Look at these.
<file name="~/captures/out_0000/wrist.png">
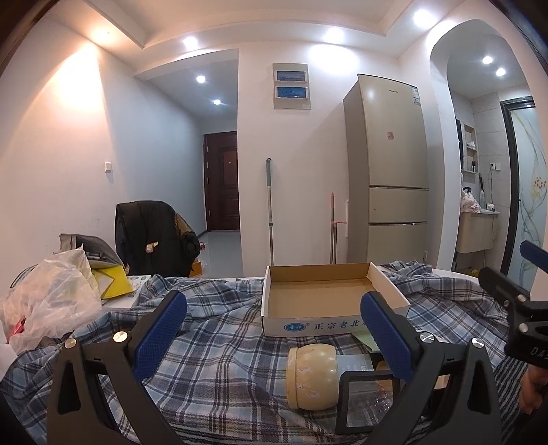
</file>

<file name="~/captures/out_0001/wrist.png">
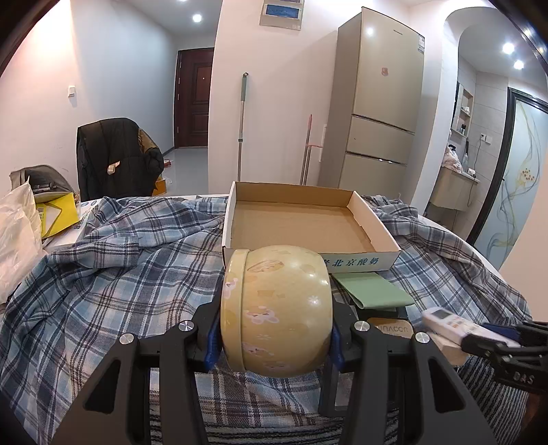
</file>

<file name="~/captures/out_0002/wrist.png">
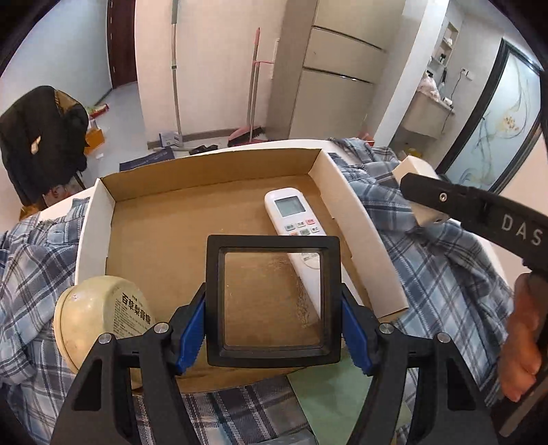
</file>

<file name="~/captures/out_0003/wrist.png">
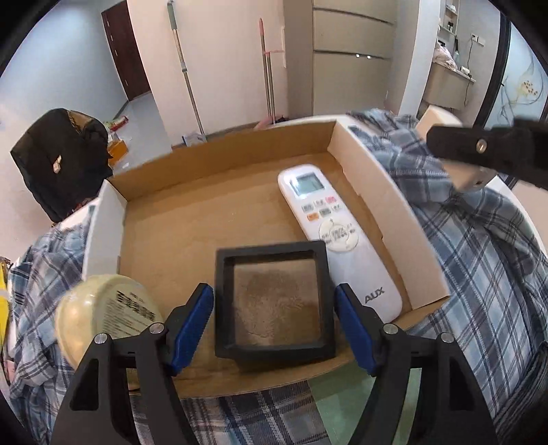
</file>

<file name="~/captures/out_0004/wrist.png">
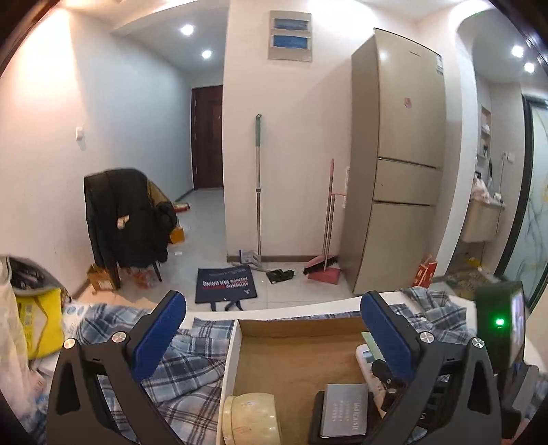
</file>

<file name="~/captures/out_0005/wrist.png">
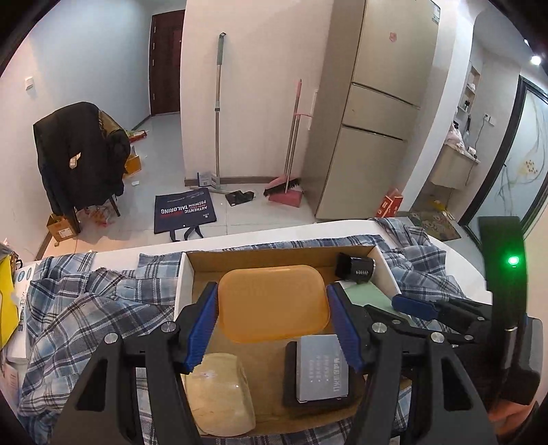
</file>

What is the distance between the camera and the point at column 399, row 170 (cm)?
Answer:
~144.5 centimeters.
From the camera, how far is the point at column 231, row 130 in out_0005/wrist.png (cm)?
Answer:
~132.5 centimeters.
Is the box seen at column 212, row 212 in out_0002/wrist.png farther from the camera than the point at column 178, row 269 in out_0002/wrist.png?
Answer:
Yes.
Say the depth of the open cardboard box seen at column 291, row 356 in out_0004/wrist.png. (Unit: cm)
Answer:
~24.5 centimeters.
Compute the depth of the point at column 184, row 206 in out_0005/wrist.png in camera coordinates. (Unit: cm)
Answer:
~138.9 centimeters.
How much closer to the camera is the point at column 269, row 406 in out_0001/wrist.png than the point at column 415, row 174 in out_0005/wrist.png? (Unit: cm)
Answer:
122.3 centimeters.
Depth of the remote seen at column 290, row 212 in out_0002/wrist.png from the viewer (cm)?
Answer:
~18.9 centimeters.
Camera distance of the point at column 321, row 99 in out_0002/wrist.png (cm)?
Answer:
~98.7 centimeters.
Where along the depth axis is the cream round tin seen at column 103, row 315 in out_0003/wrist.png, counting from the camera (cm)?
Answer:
~6.9 centimeters.
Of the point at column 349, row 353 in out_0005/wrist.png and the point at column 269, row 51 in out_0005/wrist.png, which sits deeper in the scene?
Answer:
The point at column 269, row 51 in out_0005/wrist.png.
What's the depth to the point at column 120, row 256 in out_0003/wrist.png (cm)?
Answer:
~15.5 centimeters.
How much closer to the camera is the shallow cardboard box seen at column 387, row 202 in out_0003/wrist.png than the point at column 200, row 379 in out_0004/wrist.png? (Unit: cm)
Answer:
6.2 centimeters.
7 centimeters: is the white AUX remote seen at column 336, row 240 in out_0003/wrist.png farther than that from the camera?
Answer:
Yes.
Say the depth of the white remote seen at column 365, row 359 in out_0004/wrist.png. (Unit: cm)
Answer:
~21.8 centimeters.
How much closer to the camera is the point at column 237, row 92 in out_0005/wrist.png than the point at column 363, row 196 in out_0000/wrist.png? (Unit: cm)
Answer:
22.3 centimeters.
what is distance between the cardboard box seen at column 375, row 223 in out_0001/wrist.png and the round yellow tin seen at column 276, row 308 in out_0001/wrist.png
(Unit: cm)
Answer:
~29.9 centimeters.
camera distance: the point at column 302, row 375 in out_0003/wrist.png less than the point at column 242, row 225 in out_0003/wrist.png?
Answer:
Yes.
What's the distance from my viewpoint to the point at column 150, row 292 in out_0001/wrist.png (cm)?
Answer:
~20.4 centimeters.
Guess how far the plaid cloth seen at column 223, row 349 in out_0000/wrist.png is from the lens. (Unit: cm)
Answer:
~25.0 centimeters.
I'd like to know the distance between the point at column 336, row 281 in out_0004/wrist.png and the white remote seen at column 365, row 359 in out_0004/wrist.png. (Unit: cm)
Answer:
~134.9 centimeters.
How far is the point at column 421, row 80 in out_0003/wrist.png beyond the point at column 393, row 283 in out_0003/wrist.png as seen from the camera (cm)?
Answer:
~81.2 centimeters.
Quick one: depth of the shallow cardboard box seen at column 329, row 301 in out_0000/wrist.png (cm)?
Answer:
~37.4 centimeters.
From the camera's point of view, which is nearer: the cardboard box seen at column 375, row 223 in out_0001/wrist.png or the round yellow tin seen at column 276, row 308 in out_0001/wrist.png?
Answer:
The round yellow tin.
